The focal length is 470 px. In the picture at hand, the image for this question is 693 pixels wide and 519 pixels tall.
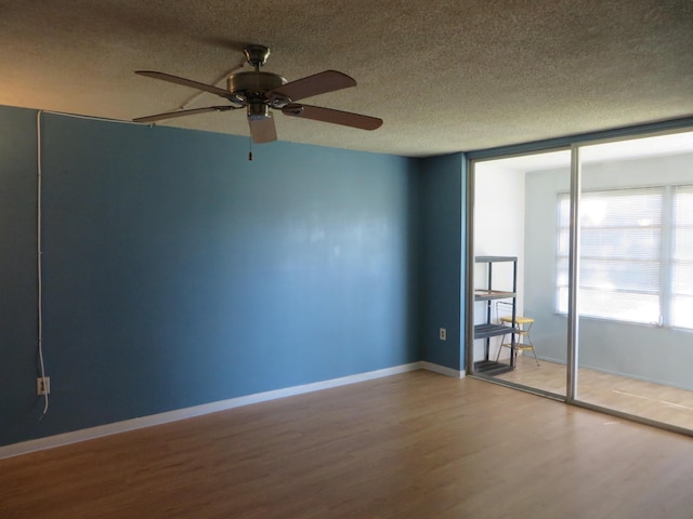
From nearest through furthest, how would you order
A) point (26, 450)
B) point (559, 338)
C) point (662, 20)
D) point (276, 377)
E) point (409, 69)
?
point (662, 20), point (409, 69), point (26, 450), point (276, 377), point (559, 338)

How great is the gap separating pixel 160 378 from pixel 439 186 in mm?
3316

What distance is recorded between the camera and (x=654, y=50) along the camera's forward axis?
6.95ft

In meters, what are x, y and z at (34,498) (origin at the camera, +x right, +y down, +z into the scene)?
(-1.72, 1.32, 2.58)

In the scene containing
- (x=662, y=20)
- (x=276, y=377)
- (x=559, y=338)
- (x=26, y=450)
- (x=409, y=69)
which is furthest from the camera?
(x=559, y=338)

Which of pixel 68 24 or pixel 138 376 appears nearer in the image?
pixel 68 24

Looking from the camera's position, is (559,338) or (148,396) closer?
(148,396)

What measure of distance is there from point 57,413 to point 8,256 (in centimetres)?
111

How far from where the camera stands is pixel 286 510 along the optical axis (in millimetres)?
2484

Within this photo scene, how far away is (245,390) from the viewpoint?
4.04 m

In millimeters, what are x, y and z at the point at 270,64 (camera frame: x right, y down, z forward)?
(-377, -966, 2316)

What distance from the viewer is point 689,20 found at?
181 cm

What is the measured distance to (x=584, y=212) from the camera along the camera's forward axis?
213 inches

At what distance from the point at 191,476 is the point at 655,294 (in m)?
4.72

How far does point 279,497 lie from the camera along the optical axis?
8.57 feet

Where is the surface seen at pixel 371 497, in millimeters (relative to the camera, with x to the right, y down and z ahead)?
(142, 1328, 2607)

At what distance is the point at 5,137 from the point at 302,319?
2.61 m

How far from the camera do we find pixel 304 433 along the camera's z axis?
348cm

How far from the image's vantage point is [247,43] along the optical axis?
2059 millimetres

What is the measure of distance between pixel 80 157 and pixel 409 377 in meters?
3.59

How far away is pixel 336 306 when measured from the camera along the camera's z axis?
181 inches

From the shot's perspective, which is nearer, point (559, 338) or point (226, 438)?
point (226, 438)

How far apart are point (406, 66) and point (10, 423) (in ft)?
10.8
